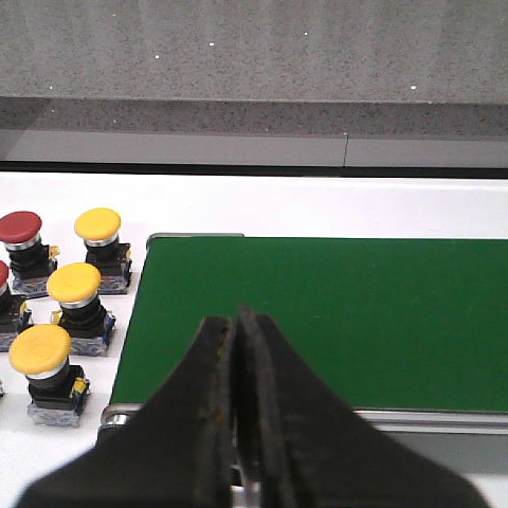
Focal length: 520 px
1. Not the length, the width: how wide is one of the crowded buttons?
Approximately 37 mm.
